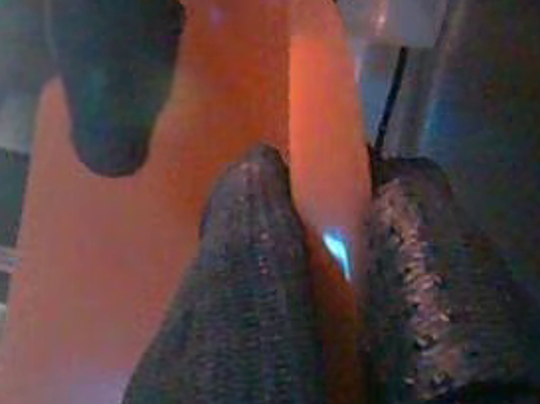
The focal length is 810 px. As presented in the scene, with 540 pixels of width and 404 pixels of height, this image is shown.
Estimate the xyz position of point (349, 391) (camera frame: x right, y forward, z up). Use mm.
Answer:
(7, 72, -17)

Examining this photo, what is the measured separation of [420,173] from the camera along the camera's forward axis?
0.273 feet

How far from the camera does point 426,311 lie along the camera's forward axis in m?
0.07

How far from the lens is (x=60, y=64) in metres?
0.18

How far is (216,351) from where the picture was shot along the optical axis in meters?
0.07

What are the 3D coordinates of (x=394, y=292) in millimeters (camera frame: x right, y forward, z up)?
(11, 69, -8)

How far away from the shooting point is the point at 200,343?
6.7 cm

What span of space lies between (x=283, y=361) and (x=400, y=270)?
13 millimetres

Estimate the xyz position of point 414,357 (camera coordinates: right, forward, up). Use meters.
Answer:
(0.011, 0.064, -0.012)

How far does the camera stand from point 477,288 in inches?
2.63

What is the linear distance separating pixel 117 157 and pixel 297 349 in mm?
123

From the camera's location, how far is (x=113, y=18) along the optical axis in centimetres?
16.1

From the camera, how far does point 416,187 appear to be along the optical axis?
0.262 feet

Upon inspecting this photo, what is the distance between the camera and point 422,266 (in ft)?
0.23
